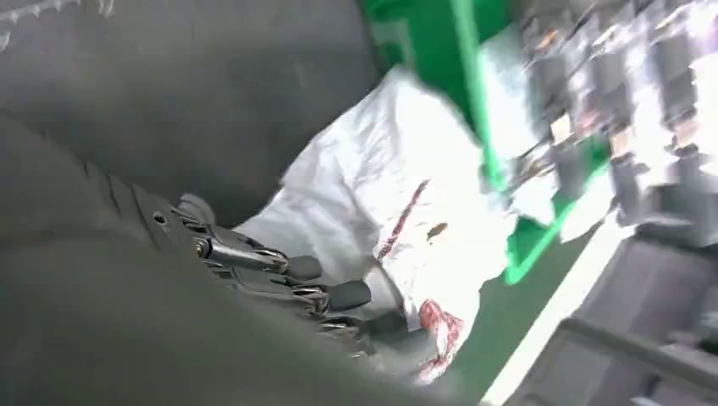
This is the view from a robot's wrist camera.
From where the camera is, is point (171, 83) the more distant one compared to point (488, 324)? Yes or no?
No.
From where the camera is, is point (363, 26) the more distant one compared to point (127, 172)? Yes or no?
Yes.
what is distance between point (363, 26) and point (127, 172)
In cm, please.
The distance is about 20 centimeters.
